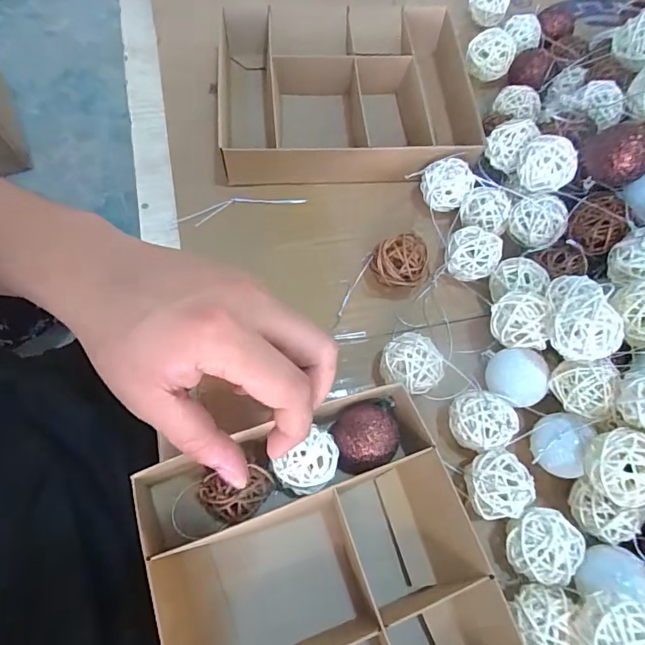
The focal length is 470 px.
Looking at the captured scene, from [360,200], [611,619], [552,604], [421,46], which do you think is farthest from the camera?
[421,46]

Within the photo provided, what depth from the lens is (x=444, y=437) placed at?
1.012 ft

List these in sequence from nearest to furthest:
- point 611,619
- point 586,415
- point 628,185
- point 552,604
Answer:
point 611,619
point 552,604
point 586,415
point 628,185

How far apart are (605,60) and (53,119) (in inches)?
59.48

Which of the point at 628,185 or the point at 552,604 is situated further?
the point at 628,185

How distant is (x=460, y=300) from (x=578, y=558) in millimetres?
178

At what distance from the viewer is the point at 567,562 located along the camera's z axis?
9.98 inches

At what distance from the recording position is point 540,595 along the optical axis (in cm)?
25.1

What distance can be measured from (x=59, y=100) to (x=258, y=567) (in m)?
1.65

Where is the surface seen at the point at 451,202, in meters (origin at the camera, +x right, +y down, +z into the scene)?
(0.100, -0.093, 0.363)

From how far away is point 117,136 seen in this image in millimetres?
1451

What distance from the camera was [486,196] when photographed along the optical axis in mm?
351

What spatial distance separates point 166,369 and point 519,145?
29.5 cm

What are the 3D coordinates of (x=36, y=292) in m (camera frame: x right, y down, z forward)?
(-0.139, -0.015, 0.226)

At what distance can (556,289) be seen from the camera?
0.996ft

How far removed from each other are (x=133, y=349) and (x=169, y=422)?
0.129ft

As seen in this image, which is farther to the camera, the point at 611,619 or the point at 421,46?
the point at 421,46

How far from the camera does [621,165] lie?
0.29 m

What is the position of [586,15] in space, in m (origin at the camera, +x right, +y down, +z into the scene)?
(0.275, -0.320, 0.487)

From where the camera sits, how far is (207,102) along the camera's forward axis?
1.403ft

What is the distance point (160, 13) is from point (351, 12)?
17.7cm

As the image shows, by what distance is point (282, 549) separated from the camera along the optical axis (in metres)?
0.28

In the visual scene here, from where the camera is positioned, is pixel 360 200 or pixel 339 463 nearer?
pixel 339 463
